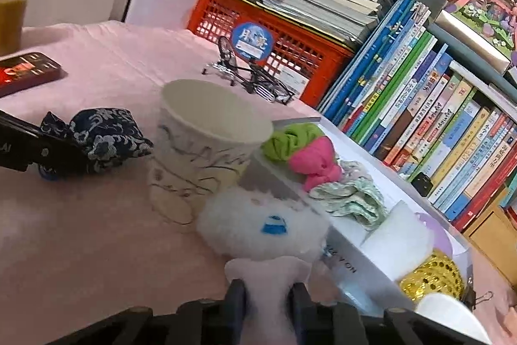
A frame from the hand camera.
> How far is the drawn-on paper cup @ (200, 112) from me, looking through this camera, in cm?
20.1 centimeters
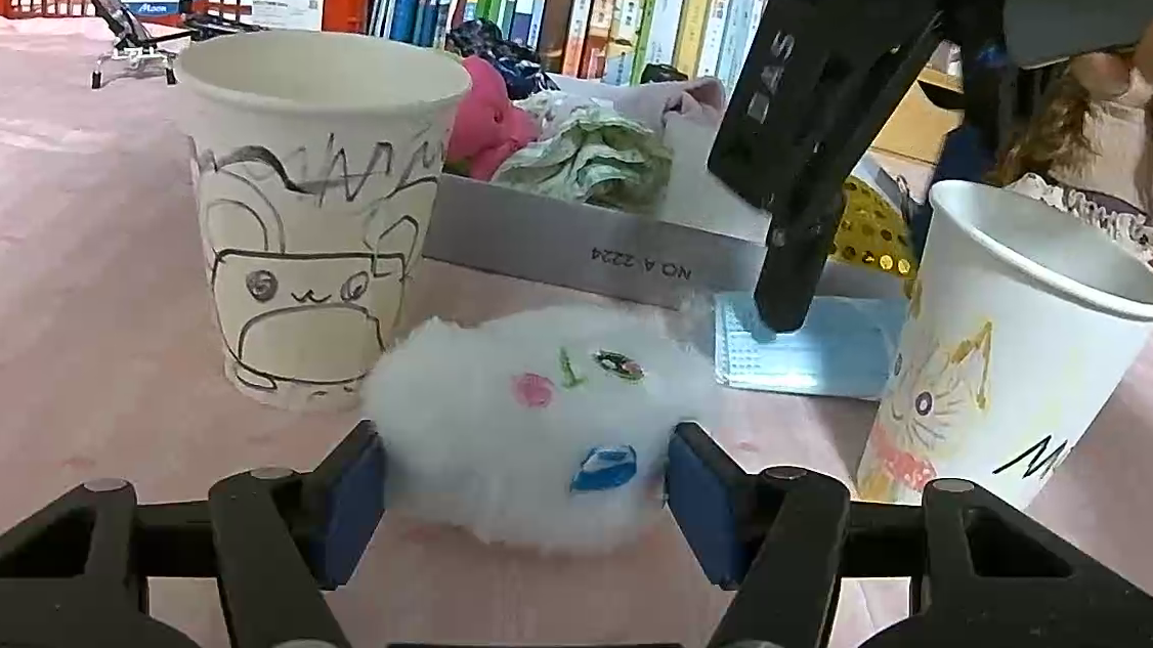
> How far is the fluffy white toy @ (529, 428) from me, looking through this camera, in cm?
13.6 centimeters
